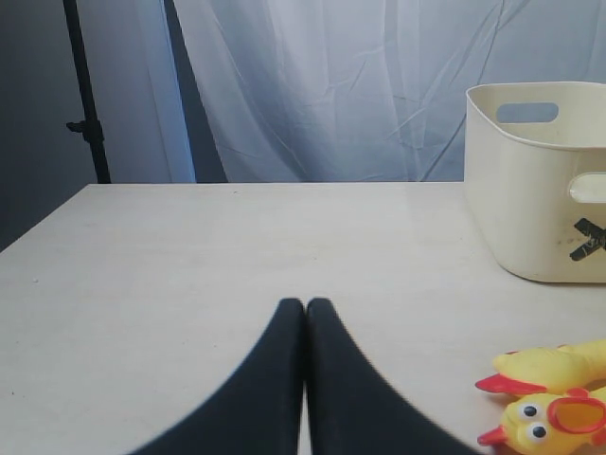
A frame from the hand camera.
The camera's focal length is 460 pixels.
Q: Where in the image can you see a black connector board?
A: I can't answer that: there isn't a black connector board in the photo.
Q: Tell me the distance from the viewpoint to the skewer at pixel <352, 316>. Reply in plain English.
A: I'd need a view that shows the skewer, and this one doesn't.
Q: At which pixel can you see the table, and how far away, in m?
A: <190, 246>, 0.554 m
